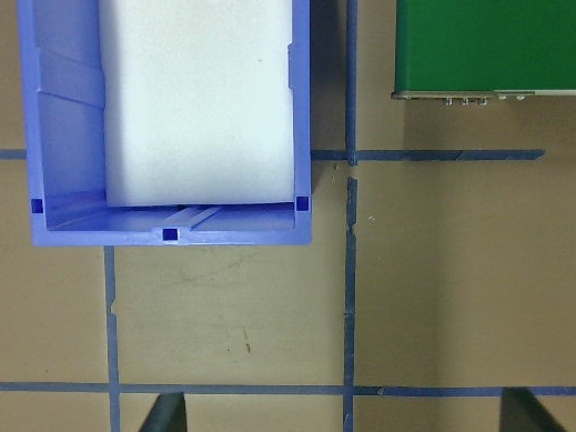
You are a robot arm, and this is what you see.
I'd like the distance from the camera to the spot at pixel (x=94, y=187). -> 16.9 in.
distance camera the blue bin located at (x=169, y=97) -> 17.5 in.
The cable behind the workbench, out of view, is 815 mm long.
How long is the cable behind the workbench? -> 815 mm
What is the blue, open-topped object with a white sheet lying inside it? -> A plastic bin.
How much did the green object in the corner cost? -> Can't tell from the photo.
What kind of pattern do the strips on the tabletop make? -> The dark blue strips cross each other to form a grid of rectangles.
